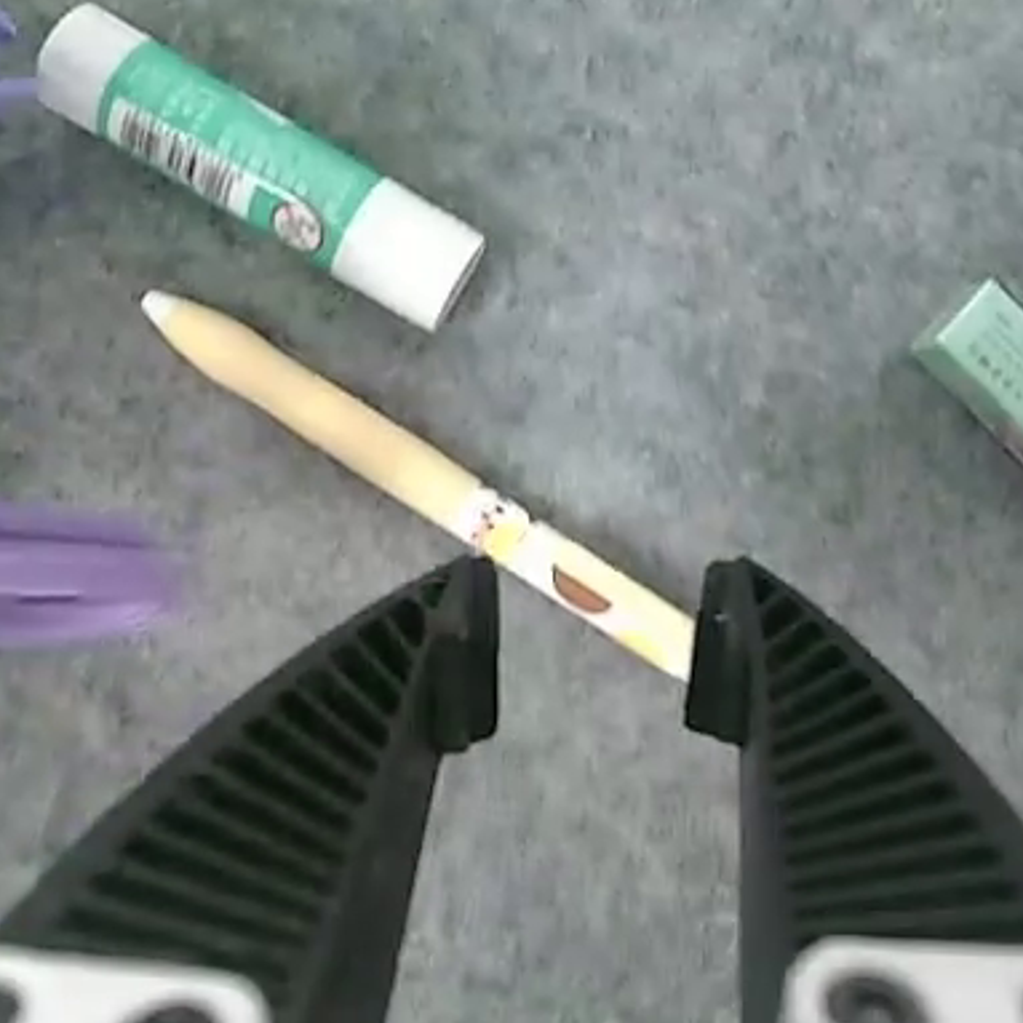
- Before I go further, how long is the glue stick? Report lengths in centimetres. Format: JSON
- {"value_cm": 8.7}
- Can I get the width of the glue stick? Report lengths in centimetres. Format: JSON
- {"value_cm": 2.0}
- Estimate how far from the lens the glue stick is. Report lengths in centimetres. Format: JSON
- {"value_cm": 21.4}
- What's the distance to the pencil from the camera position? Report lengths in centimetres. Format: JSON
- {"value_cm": 22.2}
